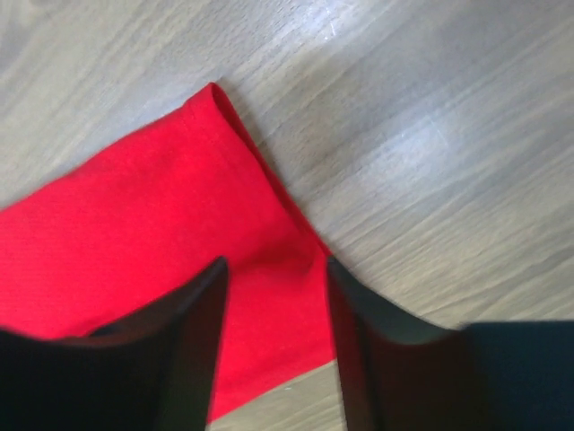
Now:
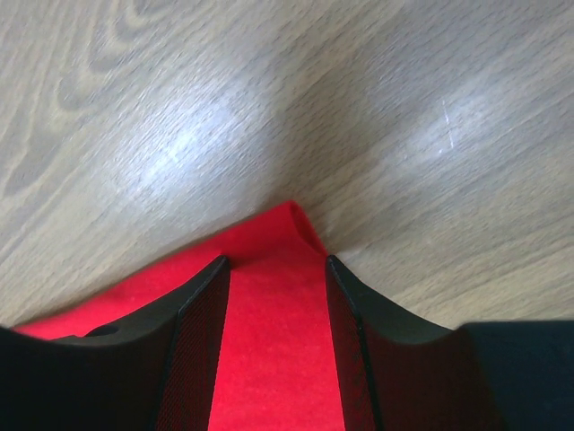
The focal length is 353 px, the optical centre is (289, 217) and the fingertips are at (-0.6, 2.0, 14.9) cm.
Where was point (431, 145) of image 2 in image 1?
[319, 33]
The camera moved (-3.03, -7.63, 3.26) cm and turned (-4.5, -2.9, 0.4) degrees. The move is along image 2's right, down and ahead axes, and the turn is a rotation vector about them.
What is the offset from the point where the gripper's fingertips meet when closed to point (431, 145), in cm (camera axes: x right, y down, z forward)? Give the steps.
In image 1: (319, 33)
Lens distortion: small
Without the rotation = (319, 33) rotated by (4.5, 2.9, -0.4) degrees = (337, -5)
Shift in y = -5 − 145 = -150 px
Pixels from centre = -5 − 217 = -222 px
Depth = (focal length × move down − pixels from centre × move ahead) / shift = (353 × (-7.63) − (-222) × 3.26) / (-150) = (-2693.39 − (-723.72)) / (-150) = -1969.67 / (-150) = 13.1 cm
Right of the camera = (x − centre x) × depth / focal length = (431 − 289) × 13.1 / 353 = 5.3 cm
Down from the camera = (y − centre y) × depth / focal length = (145 − 217) × 13.1 / 353 = -2.7 cm
Offset = (right, down, depth) − fingertips = (5.3, -2.7, 13.1) − (-0.6, 2.0, 14.9) = (5.9, -4.7, -1.8) cm
Between the fingers? no
